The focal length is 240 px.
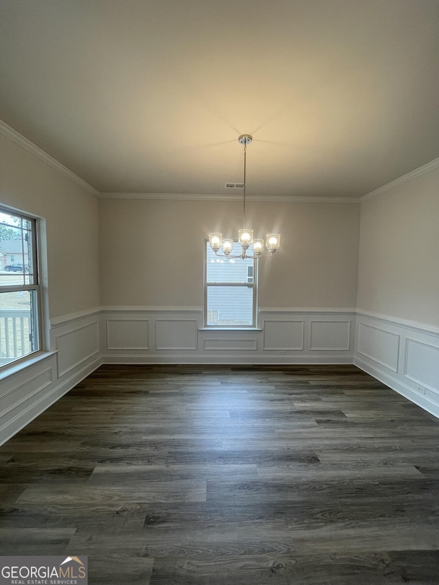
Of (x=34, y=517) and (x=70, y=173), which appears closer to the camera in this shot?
(x=34, y=517)

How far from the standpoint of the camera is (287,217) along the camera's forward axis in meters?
4.06

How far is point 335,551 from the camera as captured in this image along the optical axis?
1.34 meters

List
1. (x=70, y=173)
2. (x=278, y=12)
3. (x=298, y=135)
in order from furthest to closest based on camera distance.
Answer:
(x=70, y=173) → (x=298, y=135) → (x=278, y=12)

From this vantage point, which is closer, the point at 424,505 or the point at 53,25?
the point at 53,25

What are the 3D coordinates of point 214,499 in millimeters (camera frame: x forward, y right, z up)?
(1637, -35, -1396)

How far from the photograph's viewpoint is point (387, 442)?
2.23 m

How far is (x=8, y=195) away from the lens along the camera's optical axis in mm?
2238

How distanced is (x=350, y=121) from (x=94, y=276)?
3.80 metres

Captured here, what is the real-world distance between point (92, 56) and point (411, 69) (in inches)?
77.9

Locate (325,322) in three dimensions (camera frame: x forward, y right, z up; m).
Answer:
(4.18, 1.82, -0.52)

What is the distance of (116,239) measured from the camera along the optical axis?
4012 mm

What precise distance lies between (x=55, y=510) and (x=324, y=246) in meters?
4.39

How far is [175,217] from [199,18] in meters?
2.86

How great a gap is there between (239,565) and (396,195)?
4.15 metres

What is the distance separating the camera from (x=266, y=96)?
1.76 meters

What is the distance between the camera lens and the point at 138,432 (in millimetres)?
2328

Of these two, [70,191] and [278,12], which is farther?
[70,191]

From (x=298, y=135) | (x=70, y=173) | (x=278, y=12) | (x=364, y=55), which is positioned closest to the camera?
(x=278, y=12)

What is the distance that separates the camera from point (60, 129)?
2211 millimetres

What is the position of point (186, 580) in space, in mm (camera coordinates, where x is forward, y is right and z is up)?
(1210, -166, -1435)

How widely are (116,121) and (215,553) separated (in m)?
3.10

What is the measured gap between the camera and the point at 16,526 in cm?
145
